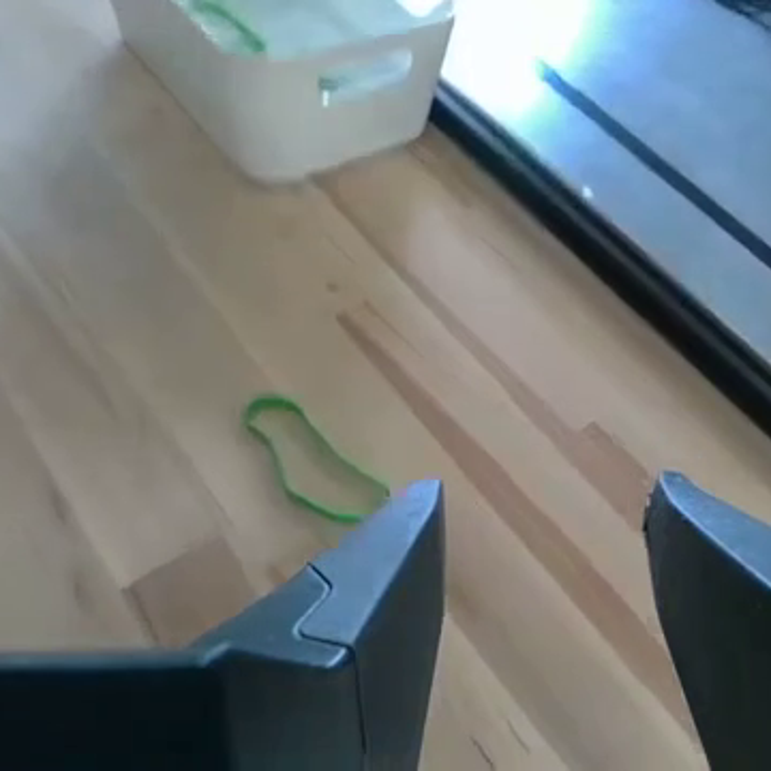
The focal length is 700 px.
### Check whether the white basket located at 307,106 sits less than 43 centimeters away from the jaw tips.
yes

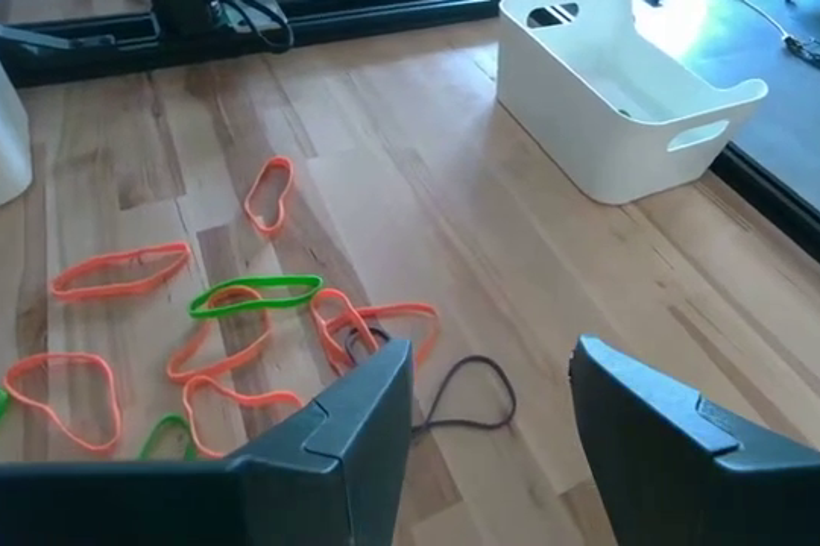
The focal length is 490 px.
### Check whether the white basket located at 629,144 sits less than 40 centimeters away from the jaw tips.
yes

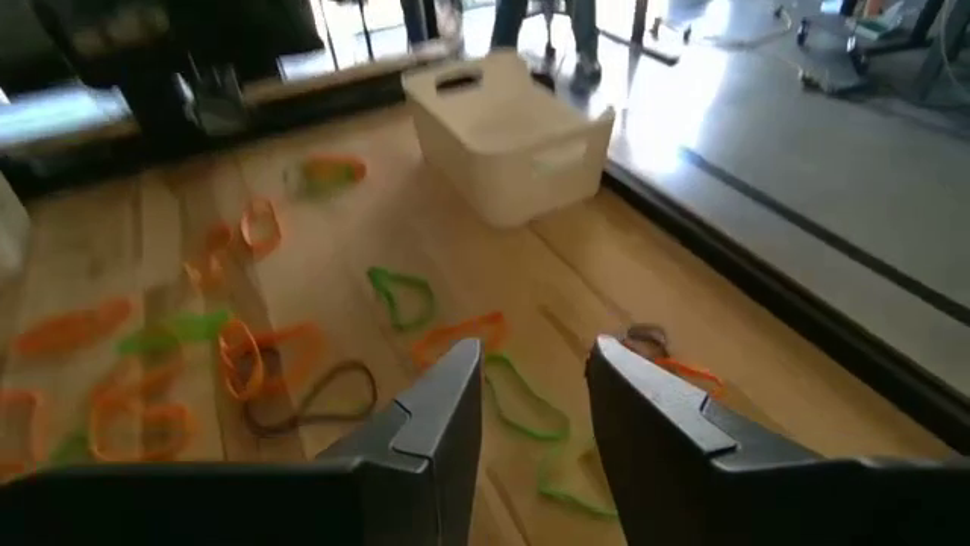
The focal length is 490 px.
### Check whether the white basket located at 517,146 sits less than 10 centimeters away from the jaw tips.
no

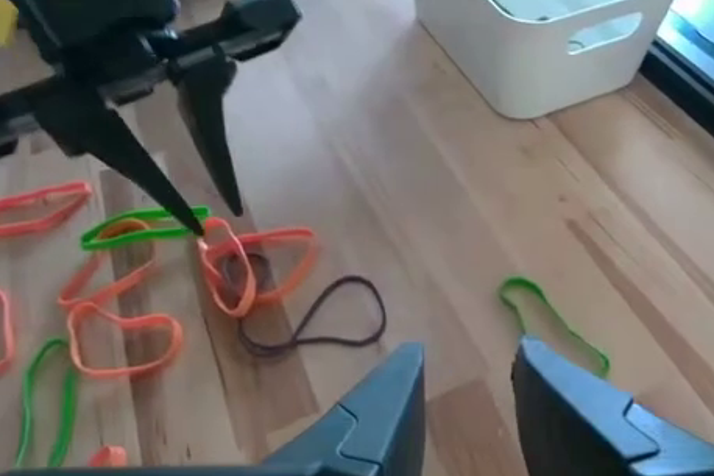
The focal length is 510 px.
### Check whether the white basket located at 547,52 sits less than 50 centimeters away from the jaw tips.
yes

